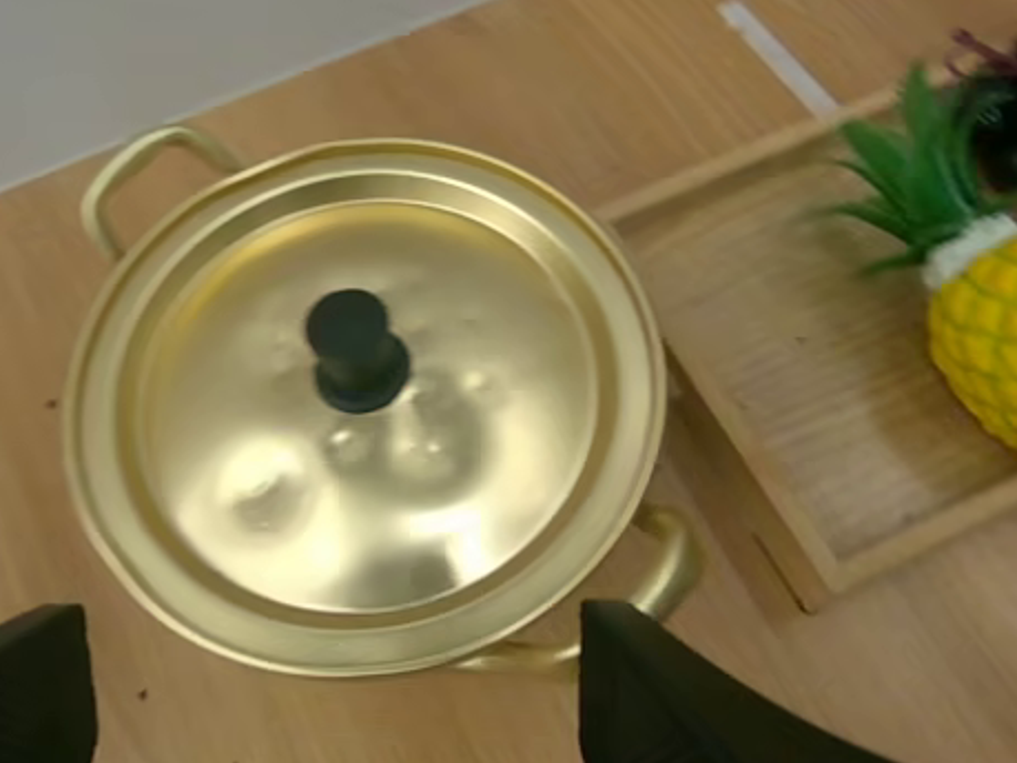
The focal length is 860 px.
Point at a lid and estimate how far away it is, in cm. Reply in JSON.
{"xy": [366, 413], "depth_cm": 23.5}
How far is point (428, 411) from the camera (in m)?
0.24
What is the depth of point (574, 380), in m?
0.24
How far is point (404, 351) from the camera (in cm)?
24.1
